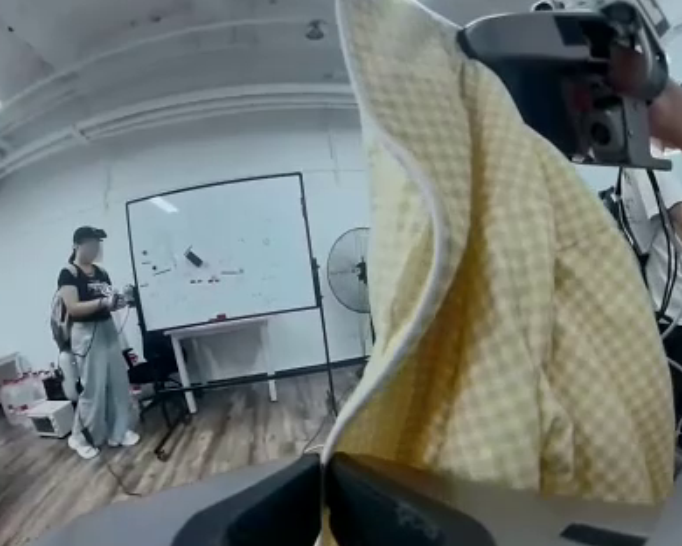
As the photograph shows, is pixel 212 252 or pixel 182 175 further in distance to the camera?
pixel 182 175

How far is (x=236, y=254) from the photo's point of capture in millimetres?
1634

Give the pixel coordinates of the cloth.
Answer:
(516,307)

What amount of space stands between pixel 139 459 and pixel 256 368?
4.585 ft

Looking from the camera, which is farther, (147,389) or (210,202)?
(147,389)

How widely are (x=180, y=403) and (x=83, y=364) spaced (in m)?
1.04

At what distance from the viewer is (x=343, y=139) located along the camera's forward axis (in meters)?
2.92

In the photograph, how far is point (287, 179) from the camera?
67.78 inches

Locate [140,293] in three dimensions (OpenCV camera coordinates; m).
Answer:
(-1.308, 0.085, 1.467)

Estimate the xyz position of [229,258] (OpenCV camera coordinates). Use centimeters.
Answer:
(-70.6, -11.1, 162.2)

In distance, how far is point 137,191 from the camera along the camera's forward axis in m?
2.33

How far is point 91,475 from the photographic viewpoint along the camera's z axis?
3.098 feet

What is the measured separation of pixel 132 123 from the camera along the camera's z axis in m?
1.96

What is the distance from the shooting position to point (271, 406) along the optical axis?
193.8cm

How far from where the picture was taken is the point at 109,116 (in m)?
1.78

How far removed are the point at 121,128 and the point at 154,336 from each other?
6.736ft

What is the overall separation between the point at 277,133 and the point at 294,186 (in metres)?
1.43

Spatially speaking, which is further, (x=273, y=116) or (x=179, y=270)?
(x=273, y=116)
